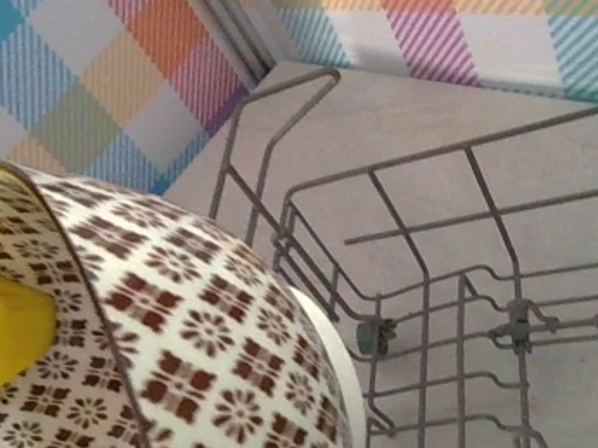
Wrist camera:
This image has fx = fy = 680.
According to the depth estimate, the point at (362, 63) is 82 centimetres from the camera.
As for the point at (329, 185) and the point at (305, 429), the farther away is the point at (329, 185).
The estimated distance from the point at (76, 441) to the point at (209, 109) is 80 centimetres.
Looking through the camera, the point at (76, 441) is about 17 centimetres away.
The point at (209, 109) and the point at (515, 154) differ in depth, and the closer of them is the point at (515, 154).
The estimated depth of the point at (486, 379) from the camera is 50 centimetres.
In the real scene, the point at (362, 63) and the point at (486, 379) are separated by 44 centimetres, point to point.
